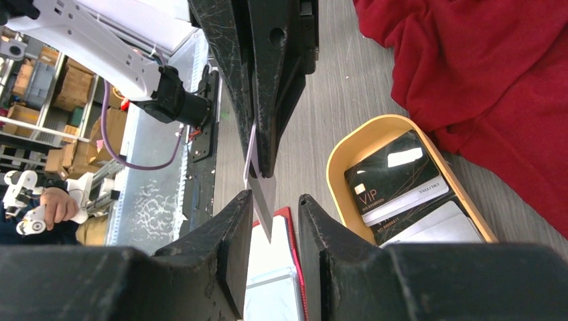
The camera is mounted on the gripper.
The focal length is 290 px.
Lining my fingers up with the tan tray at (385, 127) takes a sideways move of 10.8 cm right.
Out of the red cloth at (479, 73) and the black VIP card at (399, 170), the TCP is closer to the black VIP card.
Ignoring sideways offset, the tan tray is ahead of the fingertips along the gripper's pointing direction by 13.1 cm.
